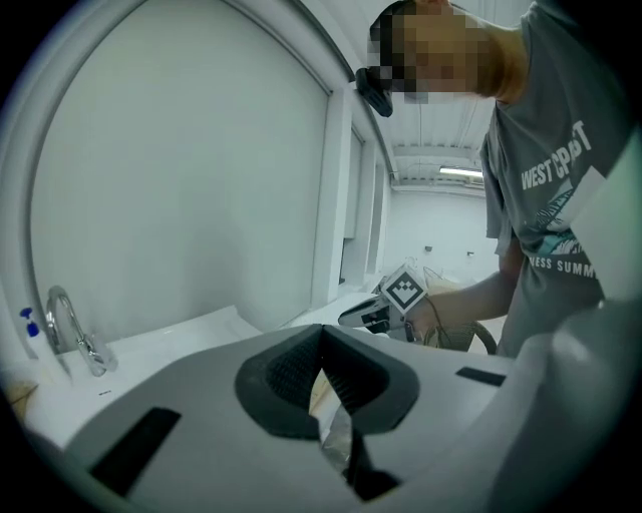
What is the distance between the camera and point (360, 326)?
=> 0.30 metres from the camera.
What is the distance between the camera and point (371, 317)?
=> 0.29 metres from the camera.
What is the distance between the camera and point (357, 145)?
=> 1.73 metres from the camera.
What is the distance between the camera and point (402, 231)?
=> 3.71 metres from the camera.
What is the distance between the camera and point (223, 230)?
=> 0.59 metres from the camera.
